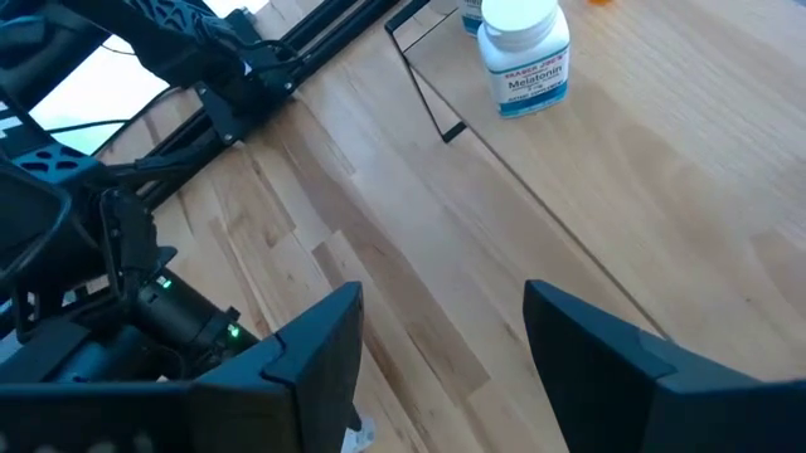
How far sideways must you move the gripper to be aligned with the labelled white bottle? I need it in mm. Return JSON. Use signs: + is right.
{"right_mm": 53}
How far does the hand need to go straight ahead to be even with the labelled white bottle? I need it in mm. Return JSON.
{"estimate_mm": 155}
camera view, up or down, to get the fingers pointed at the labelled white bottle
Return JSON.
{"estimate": "up"}
